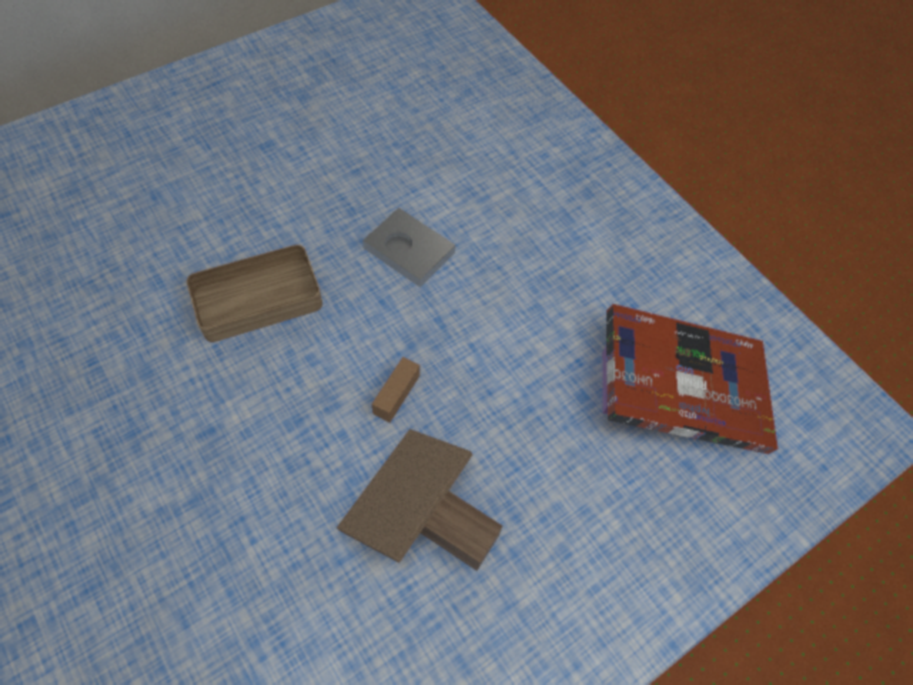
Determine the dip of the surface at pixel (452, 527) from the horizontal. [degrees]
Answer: 0 degrees
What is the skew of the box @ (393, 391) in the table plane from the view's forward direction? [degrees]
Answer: 23 degrees
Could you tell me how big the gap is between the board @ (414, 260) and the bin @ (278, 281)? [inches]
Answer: 3 inches
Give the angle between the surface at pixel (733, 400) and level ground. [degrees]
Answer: 14 degrees
